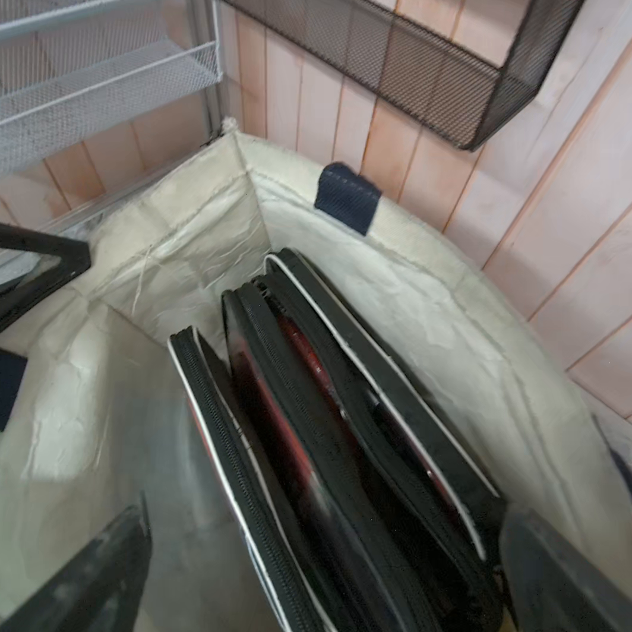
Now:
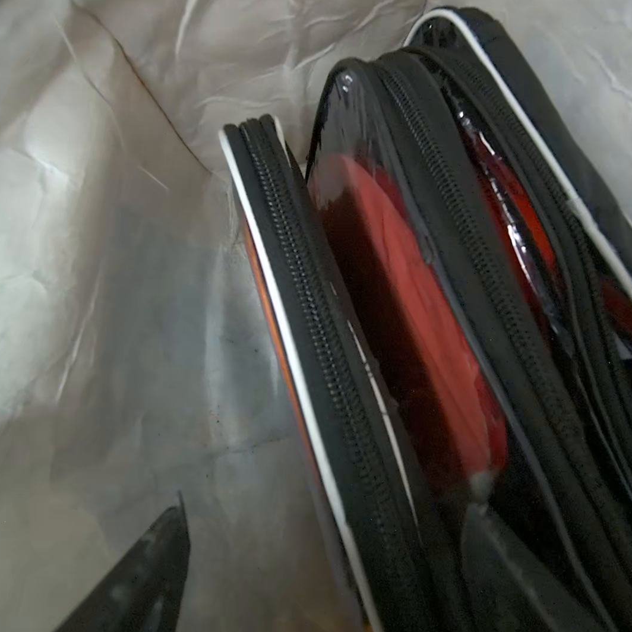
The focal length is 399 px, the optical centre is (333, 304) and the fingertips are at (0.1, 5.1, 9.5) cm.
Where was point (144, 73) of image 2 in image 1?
[123, 312]
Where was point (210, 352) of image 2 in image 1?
[180, 466]
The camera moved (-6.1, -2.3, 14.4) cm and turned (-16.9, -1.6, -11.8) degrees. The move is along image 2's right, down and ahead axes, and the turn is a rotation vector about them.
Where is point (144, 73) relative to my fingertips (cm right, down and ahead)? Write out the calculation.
Match in image 1: (123, 312)
Lens distortion: small, but non-square pixels can throw off triangulation
Depth ≈ 12.3 cm
Right of the camera ≈ -5.8 cm
Down from the camera ≈ -6.6 cm
From the fingertips = (right, down, depth) - fingertips = (-5.8, -6.6, 12.3) - (0.1, 5.1, 9.5) = (-5.9, -11.7, 2.8) cm
Is that point where the fingertips would close? no
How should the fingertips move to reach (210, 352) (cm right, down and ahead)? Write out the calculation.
Match in image 1: (180, 466)
Lens distortion: small, but non-square pixels can throw off triangulation
Depth ≈ 22.1 cm
Right of the camera ≈ -6.8 cm
Down from the camera ≈ 2.5 cm
From the fingertips = (right, down, depth) - fingertips = (-6.8, 2.5, 22.1) - (0.1, 5.1, 9.5) = (-6.9, -2.6, 12.6) cm
Is that point where the fingertips would close? no
